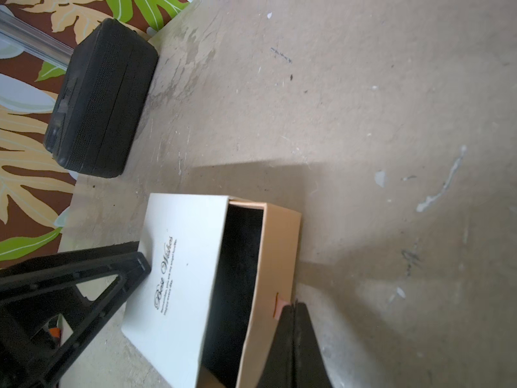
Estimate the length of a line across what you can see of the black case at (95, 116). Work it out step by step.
Physical size ≈ 18.3 cm
Opposite edges: (77, 172), (125, 27)
Apparent size = √((125 - 77)² + (172 - 27)²) = 153 px
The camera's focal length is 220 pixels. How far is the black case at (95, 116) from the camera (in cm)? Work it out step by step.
Depth = focal length × physical size / apparent size = 220 × 18.3 / 153 = 26.3 cm
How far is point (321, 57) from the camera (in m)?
0.141
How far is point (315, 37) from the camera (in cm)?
14.8
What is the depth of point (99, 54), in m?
0.266
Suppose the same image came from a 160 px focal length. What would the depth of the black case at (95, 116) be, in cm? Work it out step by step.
Depth = focal length × physical size / apparent size = 160 × 18.3 / 153 = 19.1 cm
